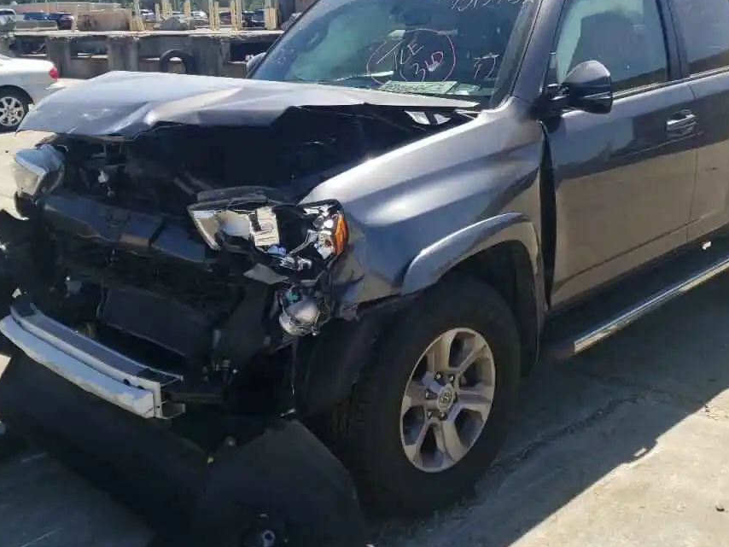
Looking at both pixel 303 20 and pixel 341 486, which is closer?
pixel 341 486

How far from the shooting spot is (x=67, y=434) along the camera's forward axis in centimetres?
339

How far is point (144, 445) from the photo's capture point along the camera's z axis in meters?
3.13

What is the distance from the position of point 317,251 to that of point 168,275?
2.64ft

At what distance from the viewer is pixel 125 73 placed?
3.85 metres

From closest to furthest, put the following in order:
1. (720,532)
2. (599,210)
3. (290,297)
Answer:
(290,297), (720,532), (599,210)

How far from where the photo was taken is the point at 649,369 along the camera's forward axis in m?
4.55

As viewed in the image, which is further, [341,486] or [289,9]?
[289,9]

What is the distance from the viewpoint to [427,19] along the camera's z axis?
13.0 ft

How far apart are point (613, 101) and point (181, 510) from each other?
2448mm

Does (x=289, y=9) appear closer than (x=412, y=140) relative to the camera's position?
No

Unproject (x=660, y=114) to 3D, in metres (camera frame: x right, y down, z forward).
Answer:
(1.41, -0.76, 4.07)

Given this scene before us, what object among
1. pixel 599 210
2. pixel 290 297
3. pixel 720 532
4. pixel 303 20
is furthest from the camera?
pixel 303 20

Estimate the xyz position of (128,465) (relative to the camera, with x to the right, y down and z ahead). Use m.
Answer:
(-0.84, 0.68, 3.14)

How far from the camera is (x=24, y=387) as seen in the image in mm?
3677

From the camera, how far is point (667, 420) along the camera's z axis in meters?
4.00

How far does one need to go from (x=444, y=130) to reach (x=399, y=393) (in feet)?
3.26

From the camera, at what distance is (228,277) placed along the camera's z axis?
9.66ft

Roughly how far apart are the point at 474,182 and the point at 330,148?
0.55m

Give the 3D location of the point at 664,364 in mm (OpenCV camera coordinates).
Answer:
(1597, 485, 4595)

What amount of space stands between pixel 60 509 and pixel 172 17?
44.9 meters

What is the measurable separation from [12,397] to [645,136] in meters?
3.02

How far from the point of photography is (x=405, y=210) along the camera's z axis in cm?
288
